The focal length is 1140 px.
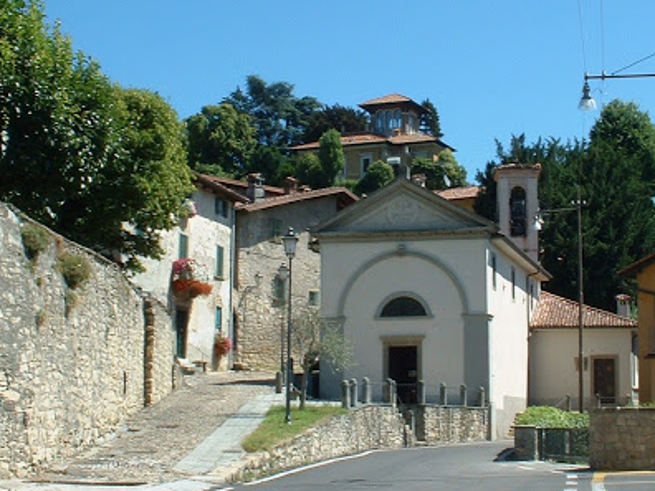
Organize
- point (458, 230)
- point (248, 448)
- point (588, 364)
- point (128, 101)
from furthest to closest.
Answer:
1. point (588, 364)
2. point (458, 230)
3. point (128, 101)
4. point (248, 448)

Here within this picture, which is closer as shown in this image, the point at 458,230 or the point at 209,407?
the point at 209,407

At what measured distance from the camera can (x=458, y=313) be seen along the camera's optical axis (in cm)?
4433

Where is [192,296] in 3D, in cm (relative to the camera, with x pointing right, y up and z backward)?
(-578, -219, -4884)

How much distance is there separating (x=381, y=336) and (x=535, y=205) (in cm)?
1595

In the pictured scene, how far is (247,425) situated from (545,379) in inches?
1188

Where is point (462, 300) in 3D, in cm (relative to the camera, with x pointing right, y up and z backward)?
(525, -212, -4425)

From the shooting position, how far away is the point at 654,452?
2119 centimetres

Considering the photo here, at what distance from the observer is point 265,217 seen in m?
56.5

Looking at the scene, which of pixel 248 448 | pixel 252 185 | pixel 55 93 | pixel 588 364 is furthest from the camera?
pixel 252 185

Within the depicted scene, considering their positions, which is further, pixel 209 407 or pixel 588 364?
pixel 588 364

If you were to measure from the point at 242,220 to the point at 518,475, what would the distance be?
35.4 m

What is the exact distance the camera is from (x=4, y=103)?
26928mm

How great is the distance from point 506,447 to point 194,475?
1725 centimetres

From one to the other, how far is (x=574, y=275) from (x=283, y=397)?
34087 mm

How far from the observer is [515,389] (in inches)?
1954

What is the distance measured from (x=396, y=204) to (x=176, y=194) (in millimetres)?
13892

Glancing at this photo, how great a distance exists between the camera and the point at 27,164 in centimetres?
2726

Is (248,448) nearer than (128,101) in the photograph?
Yes

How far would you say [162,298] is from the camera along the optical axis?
153 feet

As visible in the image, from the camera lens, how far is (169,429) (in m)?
25.7

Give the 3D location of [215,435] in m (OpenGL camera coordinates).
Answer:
(-2.46, -4.18, -25.16)

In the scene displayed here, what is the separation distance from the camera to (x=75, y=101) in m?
29.3
